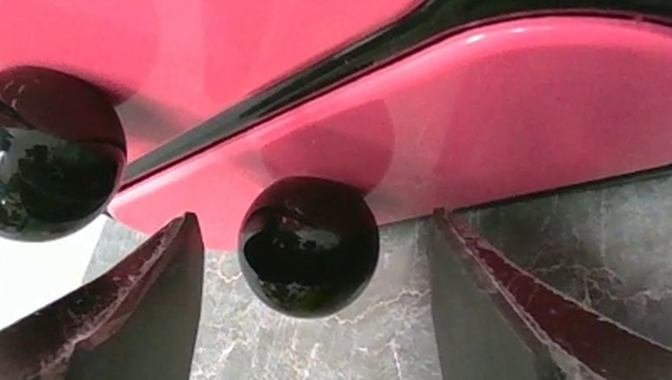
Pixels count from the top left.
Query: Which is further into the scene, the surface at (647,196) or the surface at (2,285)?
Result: The surface at (2,285)
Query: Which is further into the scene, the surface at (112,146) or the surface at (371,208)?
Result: The surface at (371,208)
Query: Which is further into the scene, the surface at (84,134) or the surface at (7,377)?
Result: The surface at (84,134)
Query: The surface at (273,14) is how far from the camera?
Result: Approximately 9.1cm
